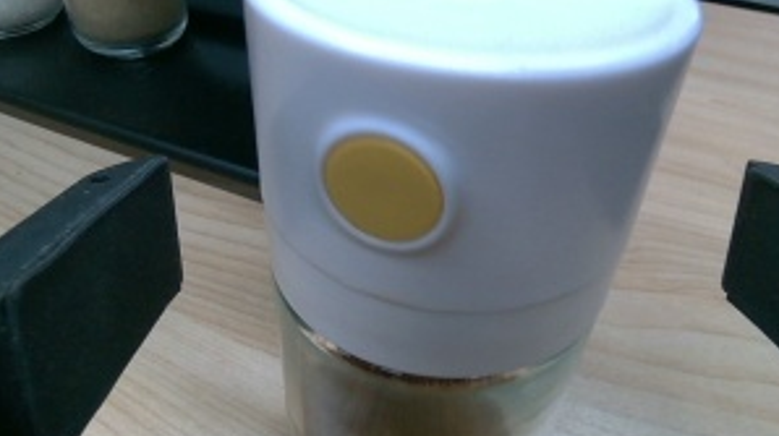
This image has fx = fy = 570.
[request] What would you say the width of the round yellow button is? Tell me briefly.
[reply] Close to 1.4 cm.
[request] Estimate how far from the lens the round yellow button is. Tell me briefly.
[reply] The round yellow button sits about 6.2 cm away.
